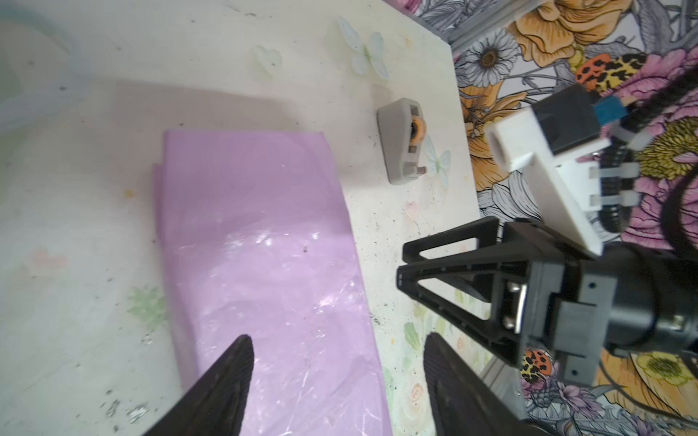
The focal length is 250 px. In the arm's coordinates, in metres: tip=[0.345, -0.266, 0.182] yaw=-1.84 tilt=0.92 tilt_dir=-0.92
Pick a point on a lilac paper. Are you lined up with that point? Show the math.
Lilac paper: pixel (263, 274)
Where the gripper would land if it went straight down: (252, 317)
Offset right in the image ≈ 0.004 m
Offset up in the image ≈ 0.025 m
Image right, in the arm's axes = (cos(yaw), sin(yaw)) = (cos(-1.84), sin(-1.84)) = (-0.266, -0.964)
Image up, in the arm's axes = (-sin(yaw), cos(yaw)) = (0.964, -0.266)
Move = offset right × image right + offset up × image up = 0.004 × (-0.266, -0.964) + 0.025 × (0.964, -0.266) = (0.023, -0.011) m
Target = tip + move = (0.345, -0.266) + (0.023, -0.011) = (0.368, -0.277) m
Distance to move = √(0.023² + (-0.011)²) = 0.025 m
Lined up (within 0.02 m)? 0.025 ≥ 0.02, so no
